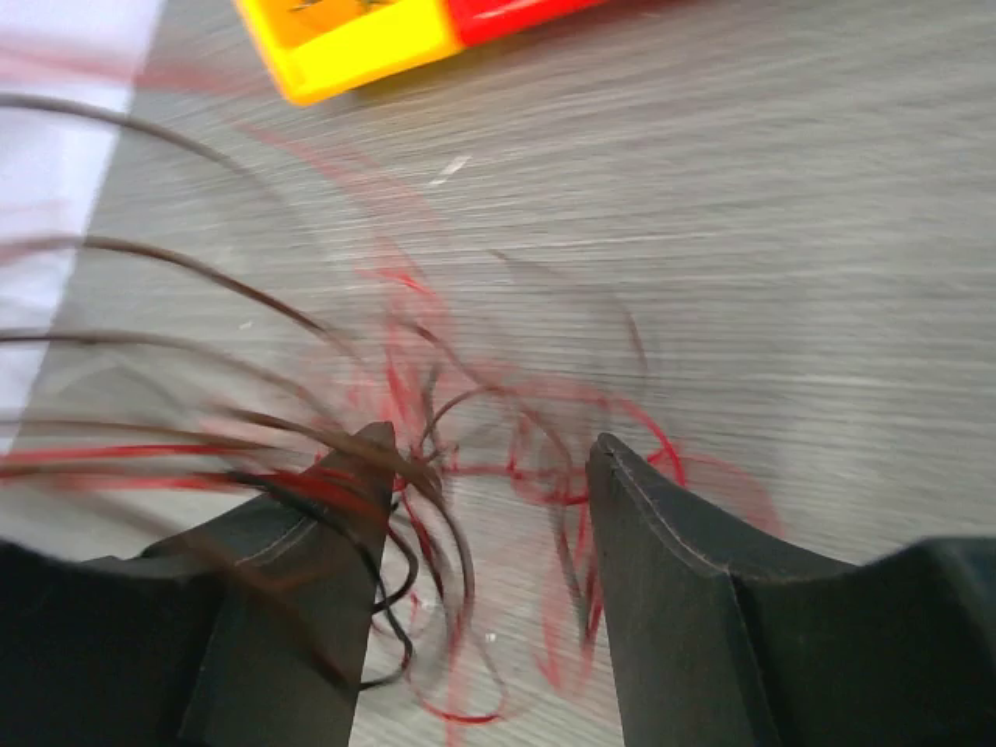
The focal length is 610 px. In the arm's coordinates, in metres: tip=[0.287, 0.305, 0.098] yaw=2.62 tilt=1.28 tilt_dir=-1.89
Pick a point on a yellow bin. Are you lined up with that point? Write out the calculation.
Yellow bin: at (322, 47)
Spot straight below the gripper: (622, 490)
Gap right in the picture ≈ -0.127 m
Gap up in the picture ≈ 0.233 m
Picture right, in the arm's axes = (cos(yaw), sin(yaw)) = (cos(2.62), sin(2.62)) = (-0.867, 0.498)
Picture up, in the arm's axes = (-sin(yaw), cos(yaw)) = (-0.498, -0.867)
Move = gap right × picture right + gap up × picture up = -0.127 × (-0.867, 0.498) + 0.233 × (-0.498, -0.867) = (-0.006, -0.265) m
Target = tip + move = (0.287, 0.305) + (-0.006, -0.265) = (0.281, 0.040) m
Length of the move = √((-0.006)² + (-0.265)²) = 0.265 m
Lined up (within 0.02 m)? 0.265 ≥ 0.02, so no
